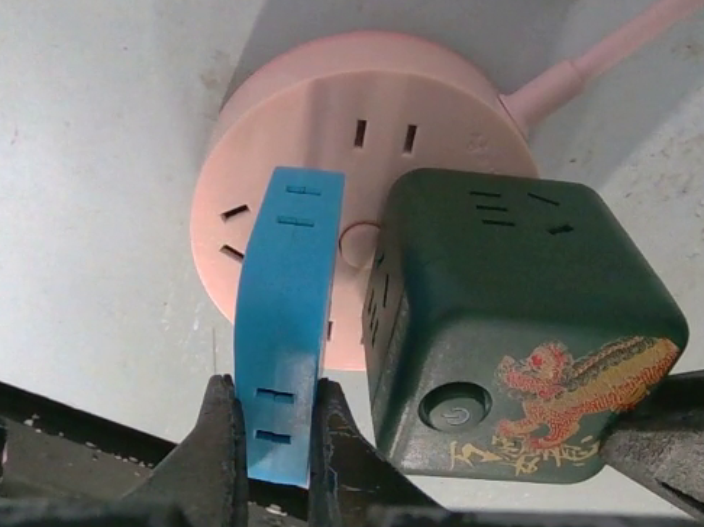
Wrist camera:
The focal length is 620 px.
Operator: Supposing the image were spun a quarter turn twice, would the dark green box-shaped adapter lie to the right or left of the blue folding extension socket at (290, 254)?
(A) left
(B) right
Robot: (A) left
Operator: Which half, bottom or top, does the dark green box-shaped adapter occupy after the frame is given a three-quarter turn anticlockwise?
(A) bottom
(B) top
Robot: (A) bottom
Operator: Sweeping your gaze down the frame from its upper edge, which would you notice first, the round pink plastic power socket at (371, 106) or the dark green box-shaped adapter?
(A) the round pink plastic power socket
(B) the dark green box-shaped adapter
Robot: (A) the round pink plastic power socket
